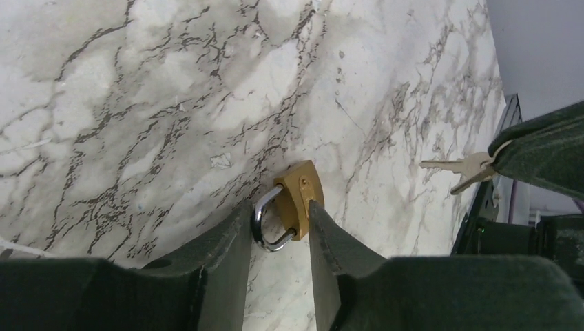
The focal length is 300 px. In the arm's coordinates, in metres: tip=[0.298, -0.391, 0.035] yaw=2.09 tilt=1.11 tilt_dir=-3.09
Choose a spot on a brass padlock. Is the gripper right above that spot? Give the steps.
Brass padlock: at (297, 189)
Where the gripper would land: (270, 205)
Error right in the image: about 0.016 m
Error up in the image: about 0.008 m
Image right, in the arm's axes = (cos(yaw), sin(yaw)) = (cos(2.09), sin(2.09)) = (-0.496, 0.868)
Image up, in the arm's axes = (-sin(yaw), cos(yaw)) = (-0.868, -0.496)
Move = error right * image right + error up * image up = 0.016 * (-0.496, 0.868) + 0.008 * (-0.868, -0.496) = (-0.015, 0.010) m
Goal = tip + move = (0.298, -0.391) + (-0.015, 0.010) = (0.283, -0.381) m
Length of the move = sqrt((-0.015)^2 + 0.010^2) = 0.018 m
Lined up (within 0.02 m)? 0.018 < 0.02, so yes
